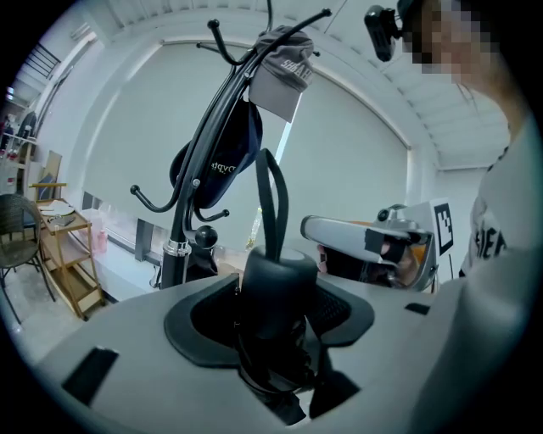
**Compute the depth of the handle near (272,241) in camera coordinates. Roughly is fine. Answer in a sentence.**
The z-distance from the camera to the handle near (272,241) is 8 cm.

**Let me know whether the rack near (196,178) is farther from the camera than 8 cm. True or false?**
True.

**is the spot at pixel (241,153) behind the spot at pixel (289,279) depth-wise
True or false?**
True.

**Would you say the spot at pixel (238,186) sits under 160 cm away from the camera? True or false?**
True.

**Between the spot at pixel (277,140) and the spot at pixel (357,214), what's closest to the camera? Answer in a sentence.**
Between the spot at pixel (277,140) and the spot at pixel (357,214), the one that comes first in depth is the spot at pixel (277,140).

